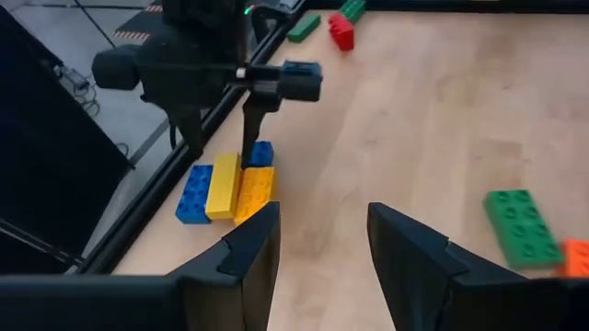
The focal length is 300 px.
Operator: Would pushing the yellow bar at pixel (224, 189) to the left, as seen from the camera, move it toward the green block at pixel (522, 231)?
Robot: no
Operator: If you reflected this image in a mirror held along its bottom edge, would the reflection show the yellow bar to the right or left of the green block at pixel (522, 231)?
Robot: left
